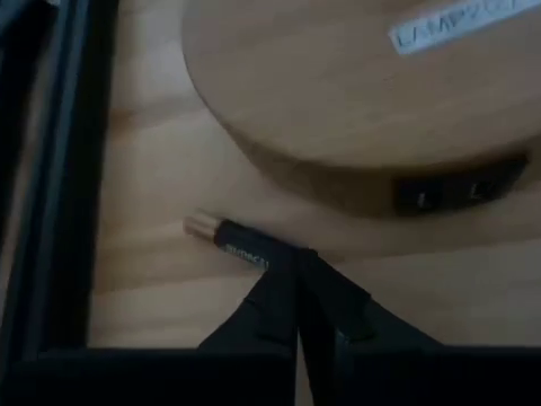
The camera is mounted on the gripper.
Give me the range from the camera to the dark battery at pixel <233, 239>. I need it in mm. 120
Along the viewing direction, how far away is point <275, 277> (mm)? 85
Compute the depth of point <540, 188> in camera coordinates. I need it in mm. 99
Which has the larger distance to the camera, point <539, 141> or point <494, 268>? point <494, 268>
